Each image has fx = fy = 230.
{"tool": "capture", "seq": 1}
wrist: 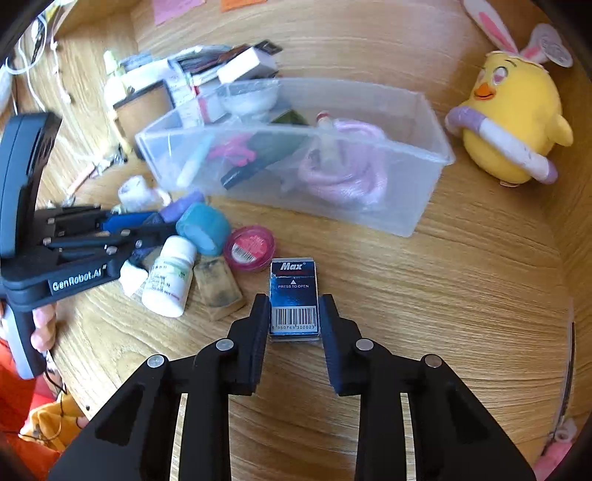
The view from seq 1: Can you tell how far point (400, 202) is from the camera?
13.4 cm
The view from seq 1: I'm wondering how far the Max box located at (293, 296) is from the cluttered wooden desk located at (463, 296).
11.6 cm
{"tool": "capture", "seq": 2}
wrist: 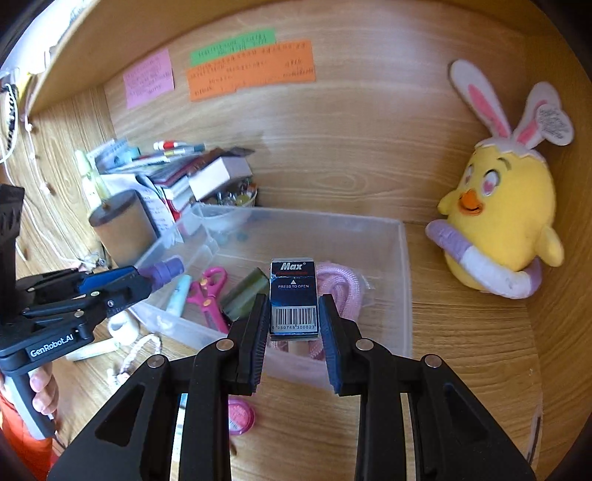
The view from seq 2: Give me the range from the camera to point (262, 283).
20.6 cm
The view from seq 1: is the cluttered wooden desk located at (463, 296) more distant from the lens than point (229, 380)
yes
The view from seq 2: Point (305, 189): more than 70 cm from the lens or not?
no
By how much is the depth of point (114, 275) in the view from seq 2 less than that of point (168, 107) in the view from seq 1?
11.4 cm
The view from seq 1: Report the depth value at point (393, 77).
25.3 cm
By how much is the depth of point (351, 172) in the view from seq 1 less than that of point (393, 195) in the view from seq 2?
18.1 cm
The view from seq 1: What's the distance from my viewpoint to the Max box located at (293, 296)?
12.2 cm
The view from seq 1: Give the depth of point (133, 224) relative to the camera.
16.4 cm
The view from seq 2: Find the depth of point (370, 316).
21.6 cm
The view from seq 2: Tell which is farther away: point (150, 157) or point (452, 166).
point (150, 157)
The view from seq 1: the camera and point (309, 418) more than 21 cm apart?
no
